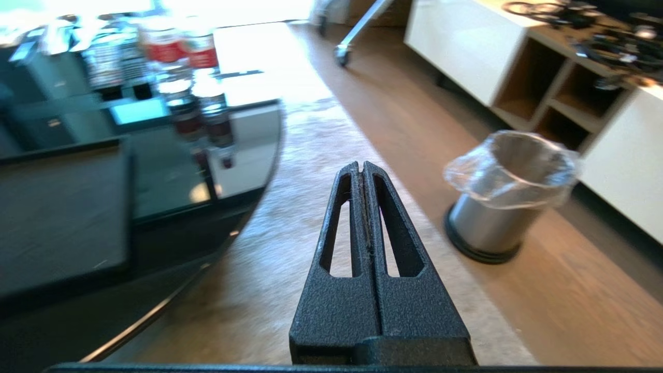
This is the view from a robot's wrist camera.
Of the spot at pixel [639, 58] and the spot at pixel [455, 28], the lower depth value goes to the spot at pixel [639, 58].
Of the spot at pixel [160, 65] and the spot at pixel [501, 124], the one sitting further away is the spot at pixel [501, 124].
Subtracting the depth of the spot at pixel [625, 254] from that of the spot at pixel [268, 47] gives 0.75 m.
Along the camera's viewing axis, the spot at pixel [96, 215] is 0.41 m out.
